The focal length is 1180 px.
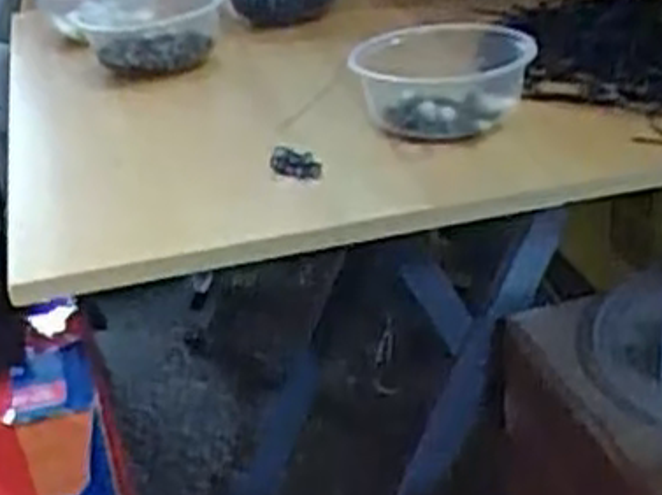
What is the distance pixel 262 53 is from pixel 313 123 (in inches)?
6.61

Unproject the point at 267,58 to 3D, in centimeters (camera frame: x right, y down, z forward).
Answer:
(-4.6, -13.7, 87.5)

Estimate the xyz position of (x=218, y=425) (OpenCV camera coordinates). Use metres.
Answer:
(-0.135, 0.214, 1.407)

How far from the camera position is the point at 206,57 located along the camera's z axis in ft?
2.94

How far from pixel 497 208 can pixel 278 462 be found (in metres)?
0.72

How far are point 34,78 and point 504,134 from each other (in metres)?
0.40

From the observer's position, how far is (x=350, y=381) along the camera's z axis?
1422 mm

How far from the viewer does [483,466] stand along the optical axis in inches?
34.41

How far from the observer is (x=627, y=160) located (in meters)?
0.64

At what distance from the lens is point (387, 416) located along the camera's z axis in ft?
4.66

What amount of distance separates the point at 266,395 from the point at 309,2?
582 millimetres

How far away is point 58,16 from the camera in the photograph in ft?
3.19

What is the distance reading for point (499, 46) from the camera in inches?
28.86

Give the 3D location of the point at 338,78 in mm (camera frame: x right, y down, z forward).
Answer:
(5, -107, 755)

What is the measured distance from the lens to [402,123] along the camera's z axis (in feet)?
2.41

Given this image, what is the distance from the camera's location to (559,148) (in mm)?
676
